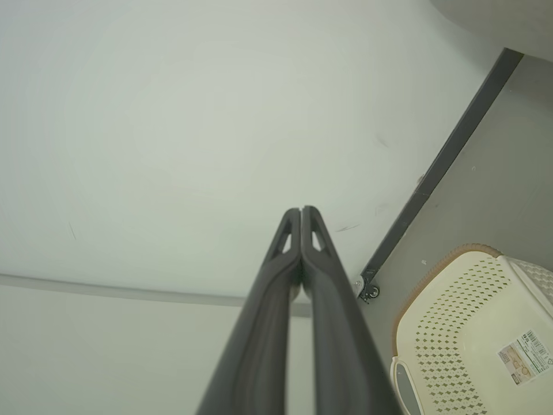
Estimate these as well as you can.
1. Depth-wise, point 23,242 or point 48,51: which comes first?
Point 48,51.
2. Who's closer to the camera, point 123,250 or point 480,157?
Point 480,157.
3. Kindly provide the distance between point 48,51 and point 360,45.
51 cm.
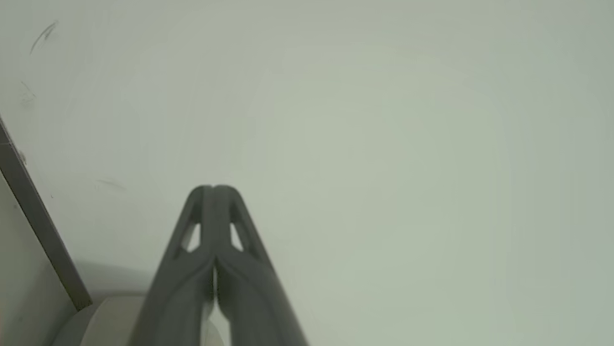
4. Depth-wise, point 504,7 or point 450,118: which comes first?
Point 504,7.
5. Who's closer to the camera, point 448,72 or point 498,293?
Point 448,72.
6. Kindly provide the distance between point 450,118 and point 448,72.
7 cm.
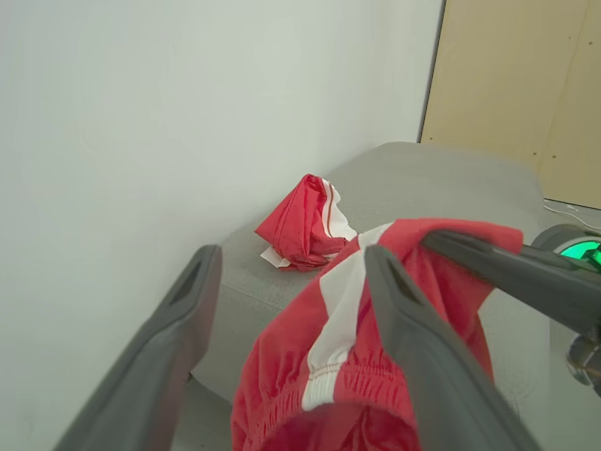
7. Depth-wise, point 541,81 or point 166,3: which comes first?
Point 166,3.
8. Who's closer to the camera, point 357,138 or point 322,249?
Point 322,249.
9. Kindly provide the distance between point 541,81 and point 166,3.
168 cm.
